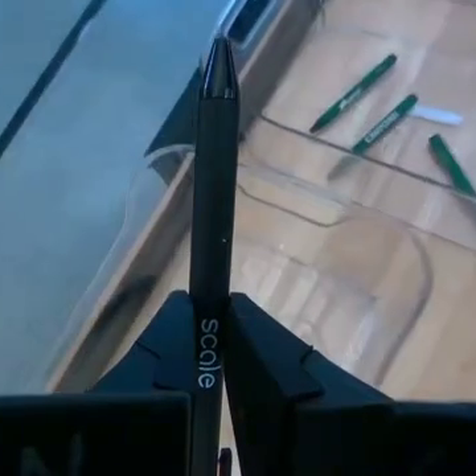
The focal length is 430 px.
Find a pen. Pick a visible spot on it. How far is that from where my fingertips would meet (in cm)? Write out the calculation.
Where the fingertips would meet: at (215, 317), depth ≈ 11.0 cm
Pen: at (373, 77), depth ≈ 34.3 cm
Forward = object depth − fingertip depth = 34.3 − 11.0 = 23.3 cm
Right of the fingertips ≈ 15.0 cm
Down from the fingertips ≈ -15.3 cm
Distance = √(forward² + right² + down²) = √(23.3² + 15.0² + (-15.3)²) = 31.7 cm
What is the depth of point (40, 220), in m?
1.442
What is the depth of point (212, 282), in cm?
9.8
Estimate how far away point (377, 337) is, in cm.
28.3
